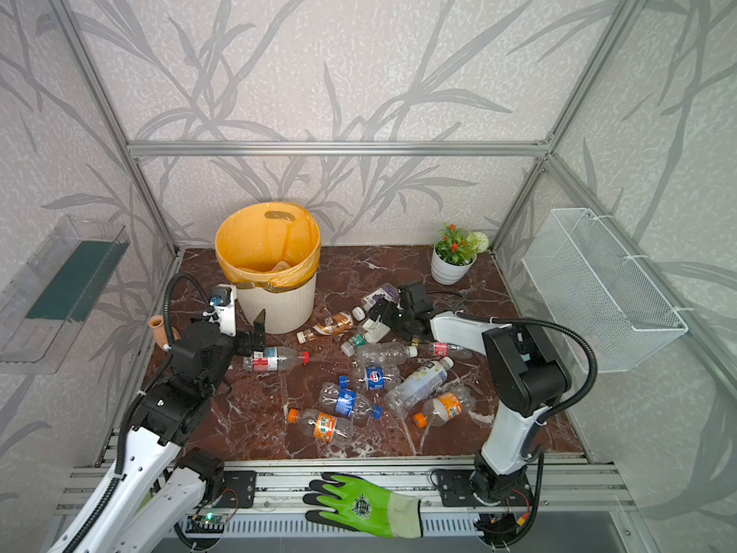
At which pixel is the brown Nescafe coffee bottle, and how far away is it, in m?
(341, 324), 0.964 m
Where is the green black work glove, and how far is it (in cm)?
(356, 502), 71.7 cm
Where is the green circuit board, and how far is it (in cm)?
(212, 521), 71.5 cm
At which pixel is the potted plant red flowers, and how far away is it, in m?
(455, 250), 1.013 m
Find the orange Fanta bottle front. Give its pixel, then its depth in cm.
(322, 425), 78.6 cm
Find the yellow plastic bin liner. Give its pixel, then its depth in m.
(276, 246), 1.030 m
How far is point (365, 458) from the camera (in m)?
0.801
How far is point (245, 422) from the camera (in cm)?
84.5
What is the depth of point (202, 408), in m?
0.514
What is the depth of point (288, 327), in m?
0.981
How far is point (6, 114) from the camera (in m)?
0.617
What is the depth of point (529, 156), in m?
0.997
